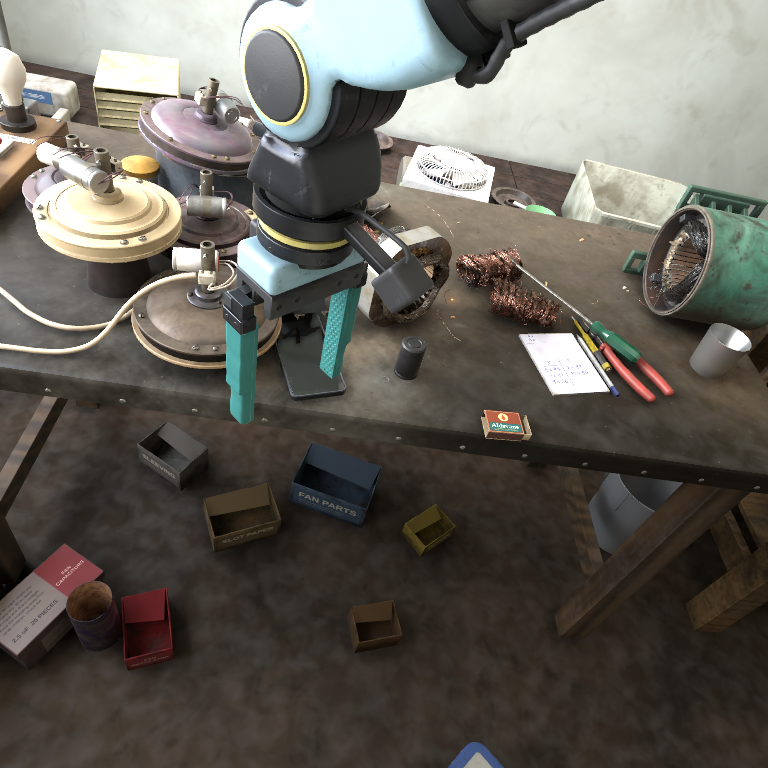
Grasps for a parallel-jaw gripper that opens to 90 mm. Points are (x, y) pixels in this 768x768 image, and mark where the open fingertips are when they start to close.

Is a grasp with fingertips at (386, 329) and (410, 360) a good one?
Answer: No

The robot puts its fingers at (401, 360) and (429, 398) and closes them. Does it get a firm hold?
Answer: No

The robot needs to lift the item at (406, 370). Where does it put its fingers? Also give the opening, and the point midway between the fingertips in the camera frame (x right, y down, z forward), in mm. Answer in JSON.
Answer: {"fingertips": [[390, 354], [428, 366]], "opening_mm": 56, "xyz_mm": [36, -33, 820]}

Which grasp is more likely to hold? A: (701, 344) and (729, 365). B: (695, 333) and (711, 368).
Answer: B

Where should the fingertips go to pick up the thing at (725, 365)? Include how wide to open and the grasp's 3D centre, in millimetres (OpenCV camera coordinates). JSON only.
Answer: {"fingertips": [[693, 345], [734, 370]], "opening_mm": 72, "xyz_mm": [534, -42, 948]}

